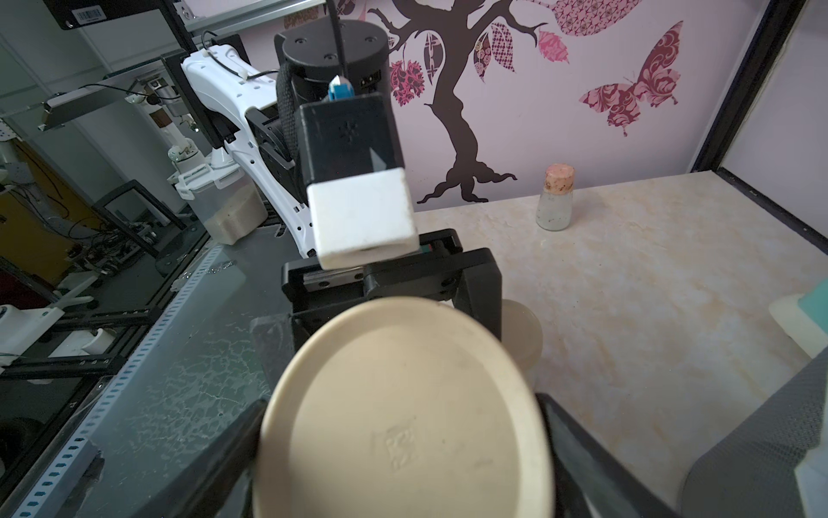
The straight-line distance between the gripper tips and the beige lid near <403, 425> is 19 millimetres.
